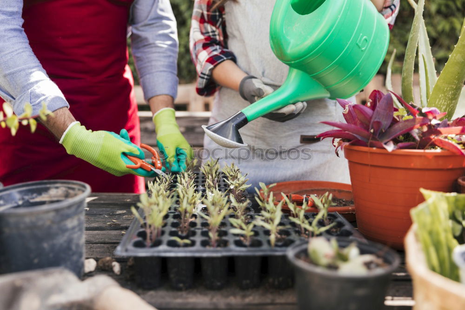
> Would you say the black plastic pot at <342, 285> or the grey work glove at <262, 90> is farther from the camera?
the grey work glove
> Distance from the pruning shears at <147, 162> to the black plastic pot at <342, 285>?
24.5 in
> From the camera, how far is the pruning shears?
46.2 in
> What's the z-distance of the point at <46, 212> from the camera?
28.6 in
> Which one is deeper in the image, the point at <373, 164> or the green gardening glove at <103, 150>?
the green gardening glove at <103, 150>
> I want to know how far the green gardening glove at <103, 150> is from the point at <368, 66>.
21.7 in
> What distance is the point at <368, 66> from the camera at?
41.0 in
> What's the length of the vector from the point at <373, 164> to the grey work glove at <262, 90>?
15.9 in
